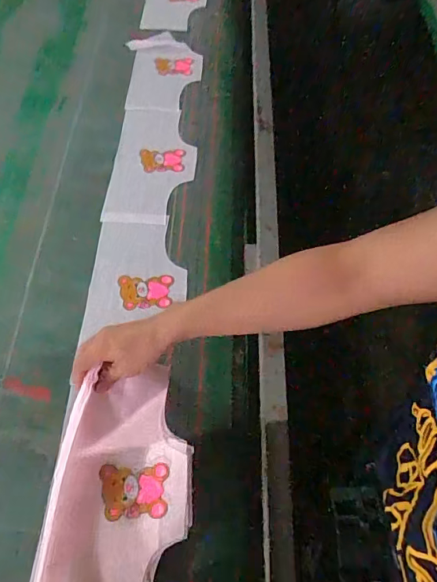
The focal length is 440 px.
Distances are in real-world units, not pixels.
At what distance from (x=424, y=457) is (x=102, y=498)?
36.2 centimetres

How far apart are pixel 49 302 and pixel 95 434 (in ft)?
0.812

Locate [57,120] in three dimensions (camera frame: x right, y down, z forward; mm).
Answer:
(-304, -323, 829)

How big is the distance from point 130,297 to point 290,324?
286mm

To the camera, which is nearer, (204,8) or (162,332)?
(162,332)

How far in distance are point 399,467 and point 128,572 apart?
0.321m

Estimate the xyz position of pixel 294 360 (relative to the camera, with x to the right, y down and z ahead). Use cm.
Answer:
(11.1, 10.2, 64.2)

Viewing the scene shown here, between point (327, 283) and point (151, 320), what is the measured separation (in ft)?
0.710

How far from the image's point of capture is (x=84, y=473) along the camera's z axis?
528 mm

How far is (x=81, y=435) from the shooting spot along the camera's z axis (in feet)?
1.768

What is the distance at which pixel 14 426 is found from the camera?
0.599 meters

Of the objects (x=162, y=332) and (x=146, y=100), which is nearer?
(x=162, y=332)

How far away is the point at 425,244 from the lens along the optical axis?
390 mm

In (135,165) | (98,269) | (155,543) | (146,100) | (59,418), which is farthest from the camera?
(146,100)

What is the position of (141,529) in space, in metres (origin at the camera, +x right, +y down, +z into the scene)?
(-0.089, 0.275, 0.505)

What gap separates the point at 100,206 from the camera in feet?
2.649

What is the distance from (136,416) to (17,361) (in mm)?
211

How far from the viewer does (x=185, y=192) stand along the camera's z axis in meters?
0.792

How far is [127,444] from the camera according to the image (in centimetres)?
55.1

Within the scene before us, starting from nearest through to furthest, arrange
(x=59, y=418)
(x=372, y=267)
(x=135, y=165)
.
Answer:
(x=372, y=267), (x=59, y=418), (x=135, y=165)

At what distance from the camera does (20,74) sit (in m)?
1.279

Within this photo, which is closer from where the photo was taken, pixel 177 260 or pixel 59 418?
pixel 59 418

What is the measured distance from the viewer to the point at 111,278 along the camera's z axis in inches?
27.59
